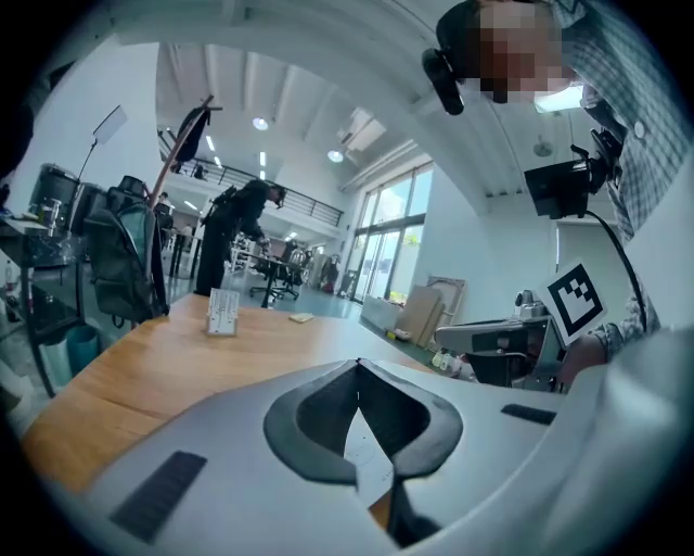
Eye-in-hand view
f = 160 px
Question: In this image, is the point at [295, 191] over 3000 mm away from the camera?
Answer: Yep

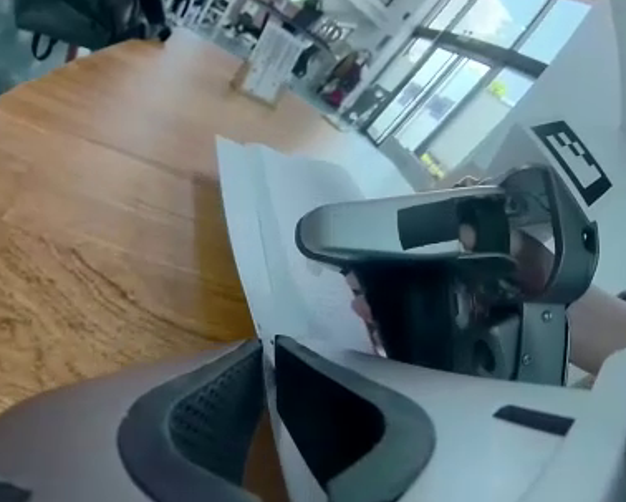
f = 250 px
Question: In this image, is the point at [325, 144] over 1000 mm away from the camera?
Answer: Nope

